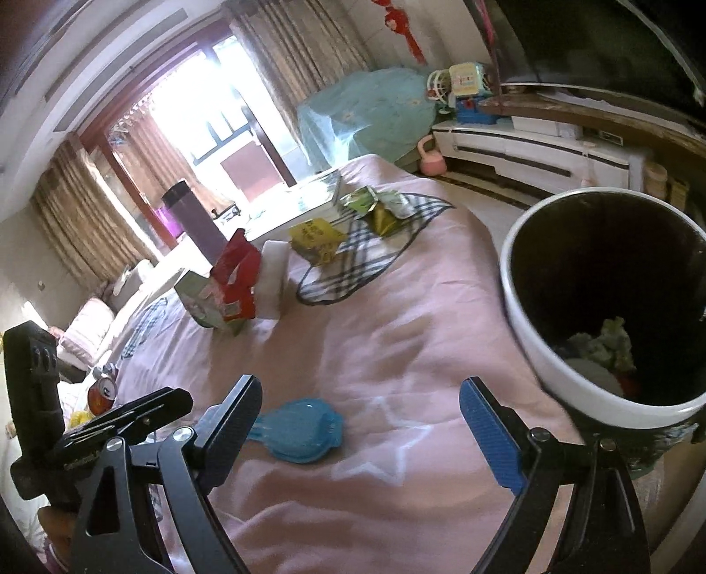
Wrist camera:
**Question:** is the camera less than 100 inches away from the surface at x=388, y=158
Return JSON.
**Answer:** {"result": true}

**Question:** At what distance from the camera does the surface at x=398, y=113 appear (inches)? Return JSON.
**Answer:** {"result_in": 51.1}

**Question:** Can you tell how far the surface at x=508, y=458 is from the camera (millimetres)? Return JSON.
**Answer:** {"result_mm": 63}

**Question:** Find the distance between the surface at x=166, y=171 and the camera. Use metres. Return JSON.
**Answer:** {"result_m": 2.689}

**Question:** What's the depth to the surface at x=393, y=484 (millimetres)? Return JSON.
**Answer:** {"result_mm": 114}

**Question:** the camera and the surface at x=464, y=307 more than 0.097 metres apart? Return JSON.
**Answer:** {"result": true}

